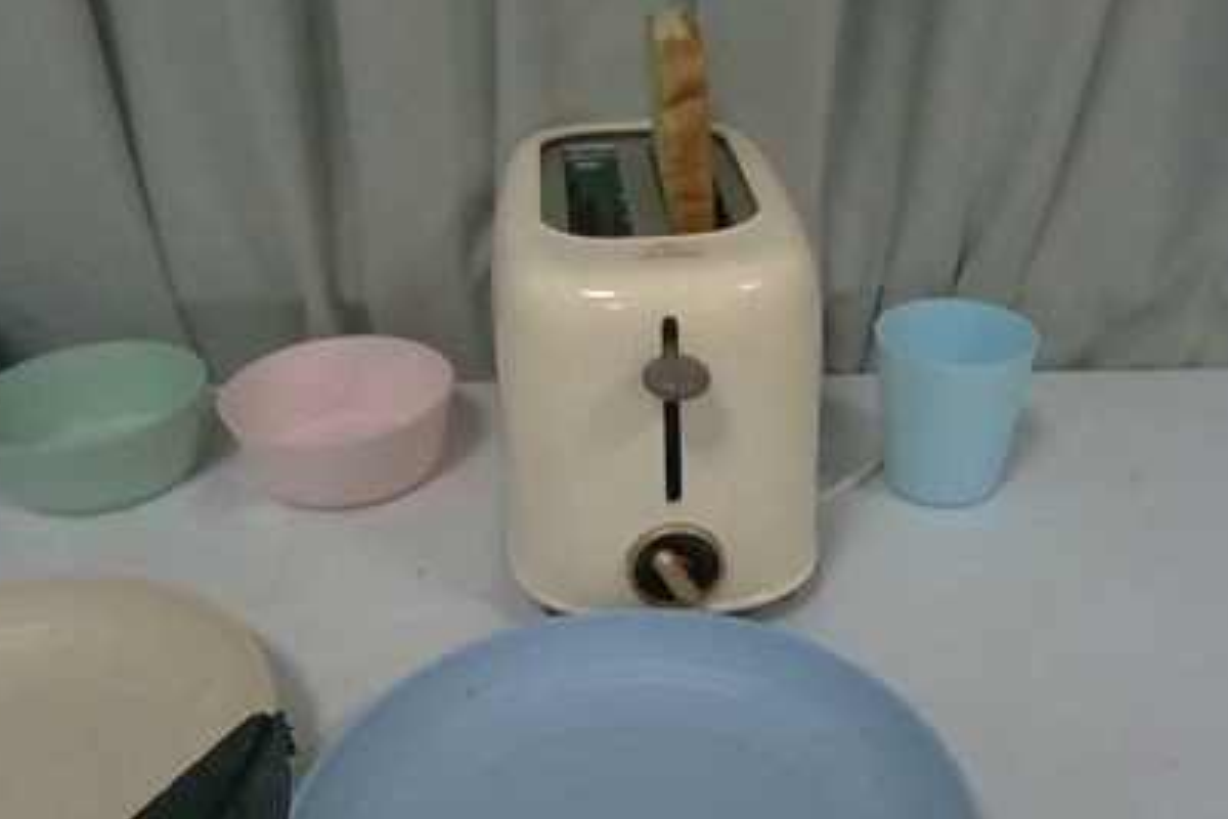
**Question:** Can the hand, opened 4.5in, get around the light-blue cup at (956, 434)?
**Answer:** yes

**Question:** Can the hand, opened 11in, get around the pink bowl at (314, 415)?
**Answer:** yes

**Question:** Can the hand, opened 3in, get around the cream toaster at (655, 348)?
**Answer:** no

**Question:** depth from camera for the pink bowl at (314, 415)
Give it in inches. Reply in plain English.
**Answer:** Approximately 26.8in.

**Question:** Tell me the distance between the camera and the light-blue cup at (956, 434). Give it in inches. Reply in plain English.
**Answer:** Estimated at 23.2in.

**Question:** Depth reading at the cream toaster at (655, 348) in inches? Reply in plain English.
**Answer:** The depth is 18.0in.

